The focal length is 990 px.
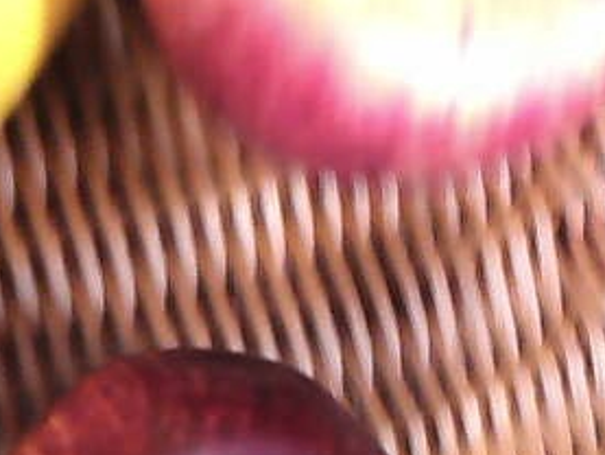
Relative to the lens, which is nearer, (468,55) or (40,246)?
(468,55)

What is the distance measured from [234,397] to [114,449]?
0.014 metres

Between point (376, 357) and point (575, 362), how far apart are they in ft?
0.113

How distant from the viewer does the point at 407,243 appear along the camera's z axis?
0.563 feet

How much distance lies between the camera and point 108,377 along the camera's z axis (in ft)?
0.356

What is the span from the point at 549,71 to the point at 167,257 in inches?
2.89

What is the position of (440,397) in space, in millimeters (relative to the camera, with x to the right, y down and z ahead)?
(23, 29, 169)

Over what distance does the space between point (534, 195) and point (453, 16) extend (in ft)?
0.239

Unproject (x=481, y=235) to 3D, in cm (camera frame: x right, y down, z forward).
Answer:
(3.0, 0.2, 17.4)

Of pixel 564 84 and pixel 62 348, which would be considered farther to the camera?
pixel 62 348

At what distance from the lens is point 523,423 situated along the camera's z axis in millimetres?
171

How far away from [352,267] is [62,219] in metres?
0.049

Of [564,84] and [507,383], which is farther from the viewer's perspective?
[507,383]

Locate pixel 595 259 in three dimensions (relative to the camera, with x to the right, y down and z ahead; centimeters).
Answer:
(4.9, 0.6, 17.3)

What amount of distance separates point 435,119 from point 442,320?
65 mm

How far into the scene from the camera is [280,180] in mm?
169

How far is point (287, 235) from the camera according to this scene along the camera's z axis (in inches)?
6.62

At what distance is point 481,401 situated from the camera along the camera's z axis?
171 millimetres

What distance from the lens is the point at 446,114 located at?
0.370ft

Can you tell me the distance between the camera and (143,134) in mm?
166

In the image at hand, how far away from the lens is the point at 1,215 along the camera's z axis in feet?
0.521
